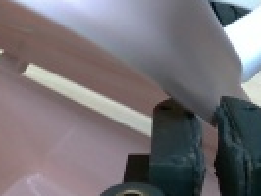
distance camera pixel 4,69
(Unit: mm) Somewhere near 291 mm.
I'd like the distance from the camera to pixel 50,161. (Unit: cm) It's 36.0 cm away.
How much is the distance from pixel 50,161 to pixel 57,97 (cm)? That's roughly 11.2 cm.
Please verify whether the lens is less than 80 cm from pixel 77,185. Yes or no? Yes.
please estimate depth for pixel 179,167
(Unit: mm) I'd estimate 77 mm.
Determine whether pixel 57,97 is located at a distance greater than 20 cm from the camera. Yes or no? Yes.
